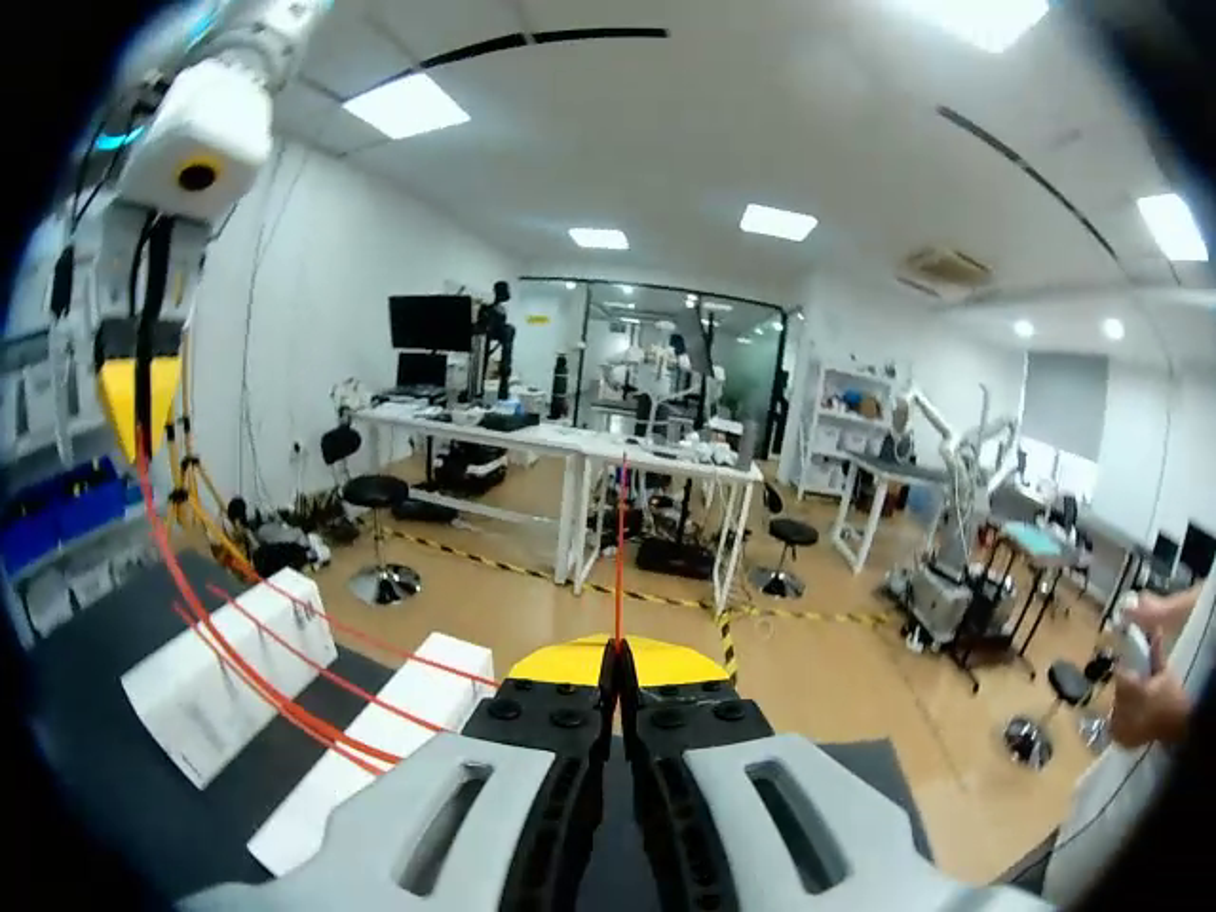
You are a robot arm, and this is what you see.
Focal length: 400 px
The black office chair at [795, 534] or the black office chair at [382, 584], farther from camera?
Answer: The black office chair at [795, 534]
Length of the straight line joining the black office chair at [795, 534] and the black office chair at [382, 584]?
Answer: 2.168 m
